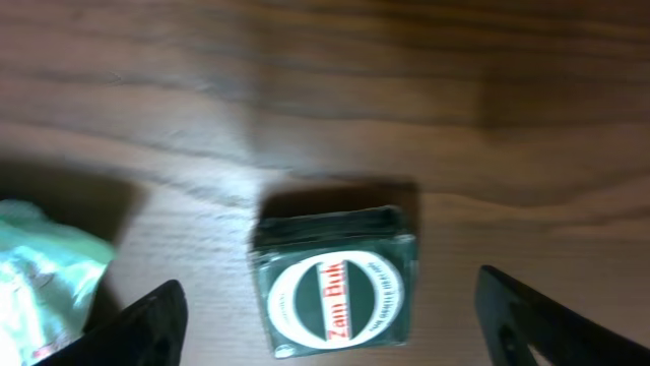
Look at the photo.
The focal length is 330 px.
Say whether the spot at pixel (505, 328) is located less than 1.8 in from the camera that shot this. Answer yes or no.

no

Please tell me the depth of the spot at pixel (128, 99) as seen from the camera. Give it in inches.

Maybe 4.7 in.

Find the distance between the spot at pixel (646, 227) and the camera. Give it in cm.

Its depth is about 16.1 cm.

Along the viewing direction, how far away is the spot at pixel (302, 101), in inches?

The depth is 4.9 in.

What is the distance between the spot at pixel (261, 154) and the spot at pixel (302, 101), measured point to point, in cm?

Looks like 2.7 cm.

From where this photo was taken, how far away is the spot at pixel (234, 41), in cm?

11.3 cm, roughly.

